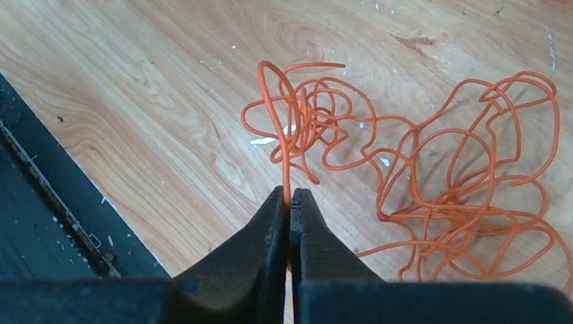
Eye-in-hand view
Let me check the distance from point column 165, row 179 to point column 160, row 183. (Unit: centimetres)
roughly 0.5 cm
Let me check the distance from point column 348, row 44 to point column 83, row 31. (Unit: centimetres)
roughly 23.2 cm
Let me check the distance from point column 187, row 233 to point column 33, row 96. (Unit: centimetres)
roughly 20.0 cm
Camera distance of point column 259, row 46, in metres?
roughly 0.313 m
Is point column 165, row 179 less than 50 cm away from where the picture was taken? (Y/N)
Y
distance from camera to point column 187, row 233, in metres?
roughly 0.307 m
